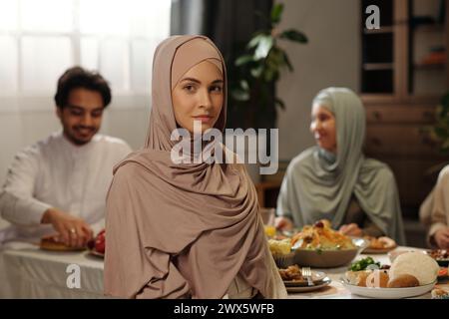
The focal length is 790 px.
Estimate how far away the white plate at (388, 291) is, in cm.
185.1
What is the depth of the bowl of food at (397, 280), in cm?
189.7
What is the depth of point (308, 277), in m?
1.989
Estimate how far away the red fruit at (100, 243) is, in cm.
248.8
